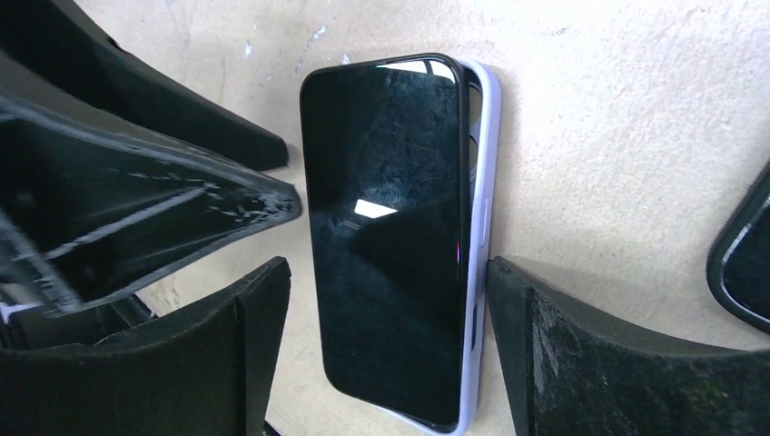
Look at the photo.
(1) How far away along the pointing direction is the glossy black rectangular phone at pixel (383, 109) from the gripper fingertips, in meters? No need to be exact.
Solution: 0.04 m
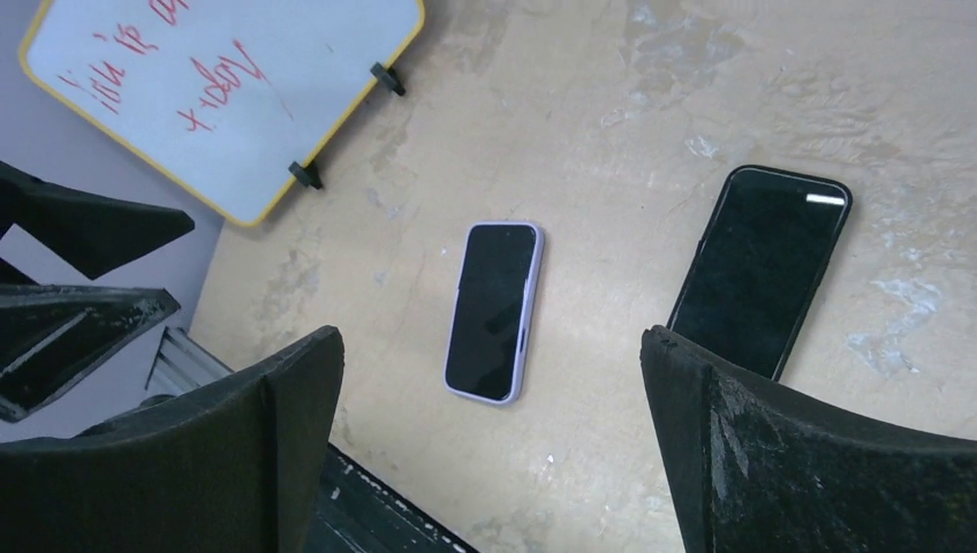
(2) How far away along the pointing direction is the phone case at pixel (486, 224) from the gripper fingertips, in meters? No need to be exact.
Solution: 0.24 m
